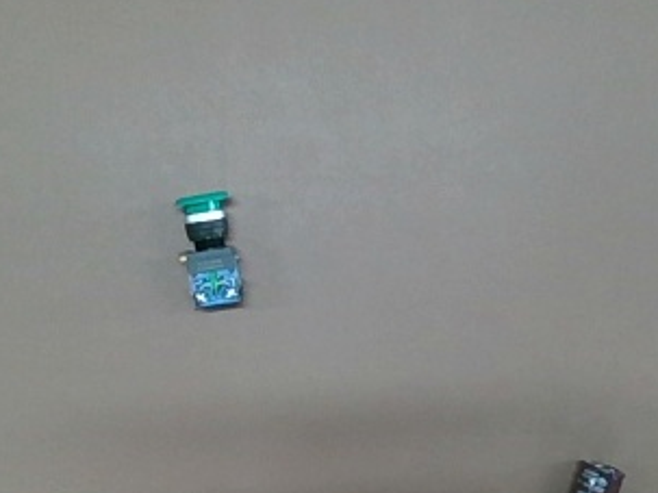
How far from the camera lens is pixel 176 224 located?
61.1 centimetres

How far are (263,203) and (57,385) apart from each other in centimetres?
20.3

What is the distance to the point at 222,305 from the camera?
0.608 metres

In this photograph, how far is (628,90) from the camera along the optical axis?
2.024ft

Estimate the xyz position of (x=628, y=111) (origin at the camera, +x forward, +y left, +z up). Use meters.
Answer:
(0.617, -0.211, 0.093)

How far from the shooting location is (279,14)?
0.613 meters

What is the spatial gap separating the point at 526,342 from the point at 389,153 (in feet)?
0.553

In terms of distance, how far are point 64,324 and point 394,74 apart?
0.298 metres

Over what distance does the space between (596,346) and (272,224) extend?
0.823ft

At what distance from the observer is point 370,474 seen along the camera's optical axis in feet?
2.005

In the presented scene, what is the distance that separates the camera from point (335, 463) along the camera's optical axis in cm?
61.1

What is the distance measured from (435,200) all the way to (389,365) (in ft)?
0.404

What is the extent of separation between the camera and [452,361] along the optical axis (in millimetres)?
613

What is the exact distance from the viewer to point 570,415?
24.17 inches

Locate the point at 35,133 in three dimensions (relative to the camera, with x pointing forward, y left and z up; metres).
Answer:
(0.609, 0.211, 0.080)

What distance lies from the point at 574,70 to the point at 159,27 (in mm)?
293

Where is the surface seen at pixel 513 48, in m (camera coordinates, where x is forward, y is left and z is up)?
(0.616, -0.129, 0.136)

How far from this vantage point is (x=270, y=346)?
0.611 meters
